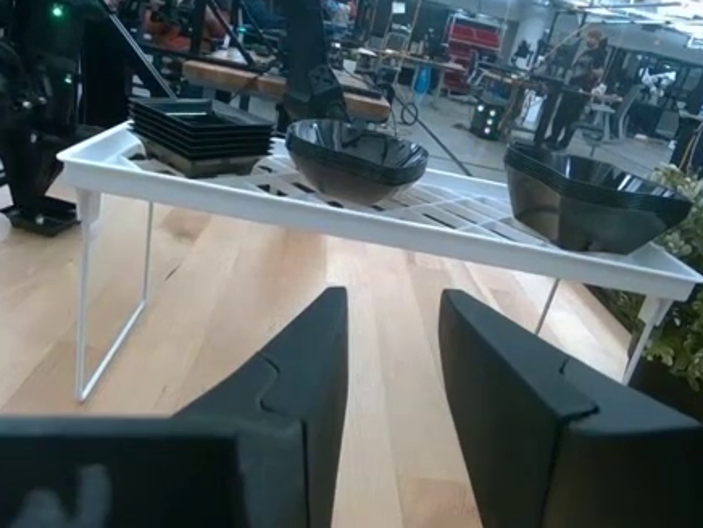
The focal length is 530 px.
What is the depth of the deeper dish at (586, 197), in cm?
29.1
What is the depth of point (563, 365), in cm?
7.1
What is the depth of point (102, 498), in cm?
3.5
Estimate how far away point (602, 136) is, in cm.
412.2
